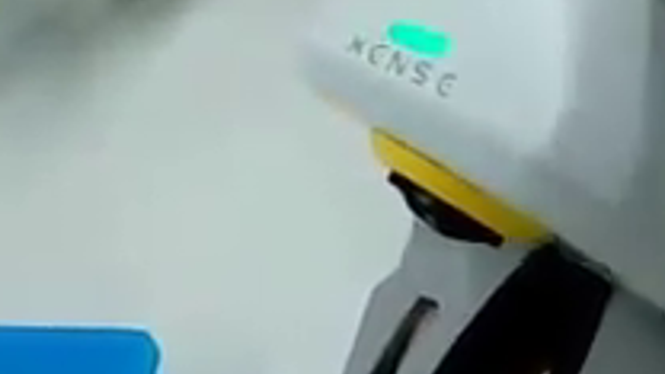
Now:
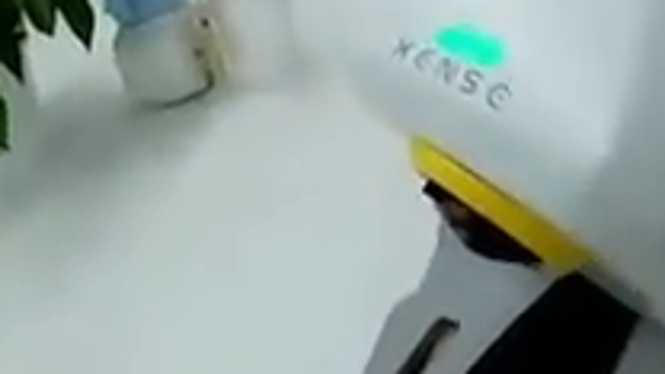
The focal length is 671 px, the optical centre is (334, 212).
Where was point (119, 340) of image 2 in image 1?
[83, 204]
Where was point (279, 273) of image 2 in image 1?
[248, 145]
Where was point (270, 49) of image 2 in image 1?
out of view
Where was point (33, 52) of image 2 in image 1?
out of view
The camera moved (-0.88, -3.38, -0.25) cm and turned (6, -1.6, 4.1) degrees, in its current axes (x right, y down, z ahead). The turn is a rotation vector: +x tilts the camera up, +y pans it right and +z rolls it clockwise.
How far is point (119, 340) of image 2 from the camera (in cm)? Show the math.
Same point in image 1: (83, 204)
Lens distortion: too large to triangulate
Depth by eye ≈ 41.2 cm
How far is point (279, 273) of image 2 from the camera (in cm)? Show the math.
Same point in image 1: (248, 145)
Lens distortion: small
Corrected for the turn = (248, 145) rotated by (-6, 1.6, -4.1) degrees = (265, 221)
Parallax in y = 221 − 273 = -52 px
Pixels from centre = 221 − 212 = 9 px
Depth = (focal length × move down − pixels from centre × move ahead) ÷ parallax = (671 × (-3.38) − 9 × (-0.25)) ÷ (-52) = (-2267.98 − (-2.25)) ÷ (-52) = -2265.73 ÷ (-52) = 43.6 cm
